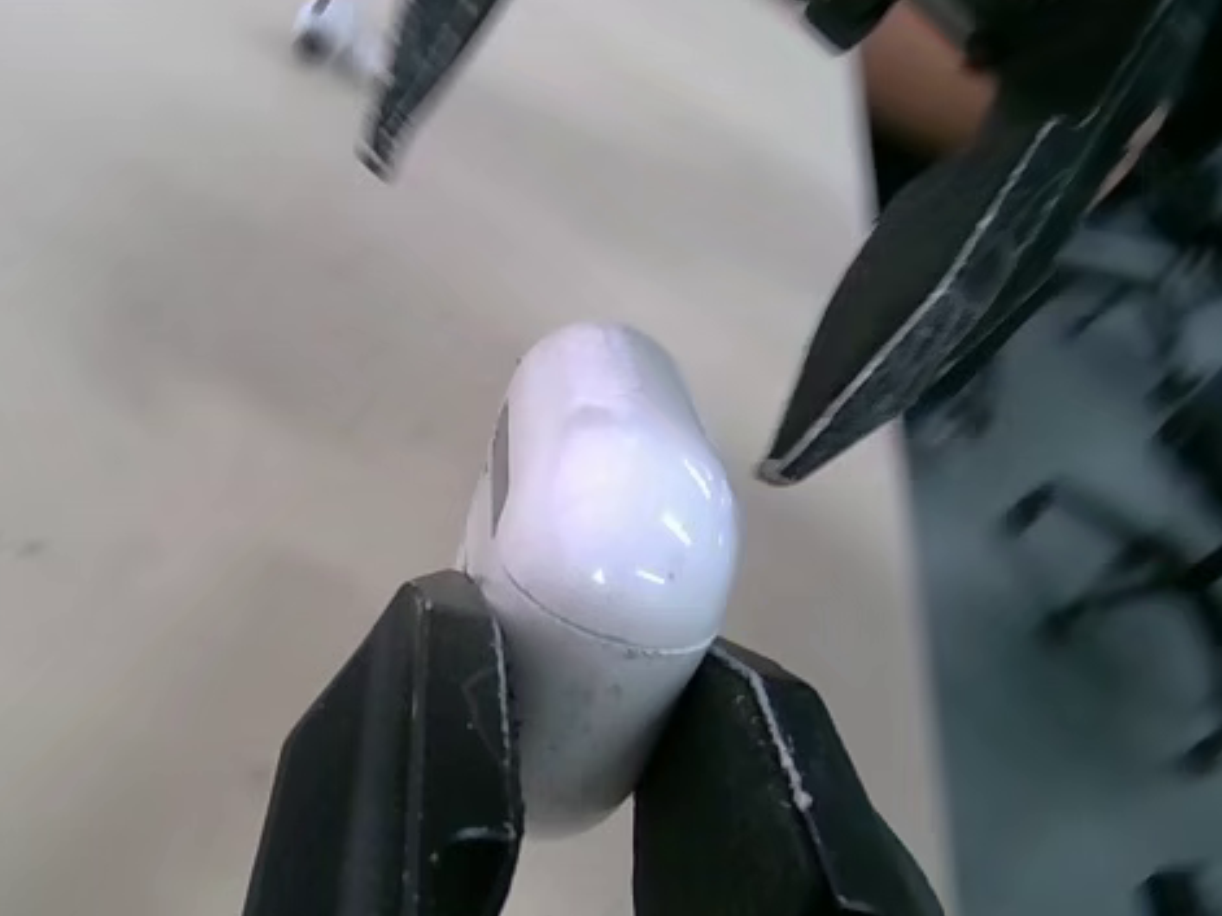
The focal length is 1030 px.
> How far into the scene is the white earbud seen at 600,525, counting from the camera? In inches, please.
2.9 inches
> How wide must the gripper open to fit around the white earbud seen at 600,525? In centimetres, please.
2.0 centimetres
